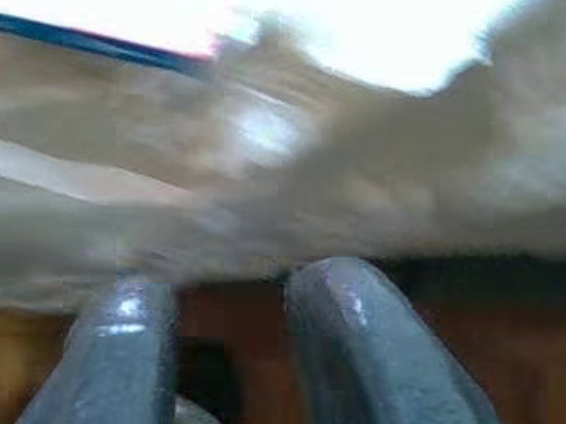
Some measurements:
Question: Compute the norm of the vector from the surface at (93, 174) to the surface at (12, 24). I need it in meters.
Answer: Close to 0.071 m.

Question: Where along the depth axis is the surface at (363, 374), counting from the camera in meters?
Answer: Looks like 0.069 m.

Question: Which lies at a shorter distance from the camera: the surface at (132, 180) or the surface at (379, 345)?
Answer: Pretty sure it's the surface at (379, 345).

Question: Distance of the surface at (12, 24) from the lens in meters?
Answer: Roughly 0.215 m from the viewpoint.

Question: I want to know how far the surface at (349, 135) is from the camera. I need it in meters.
Answer: 0.262 m, roughly.

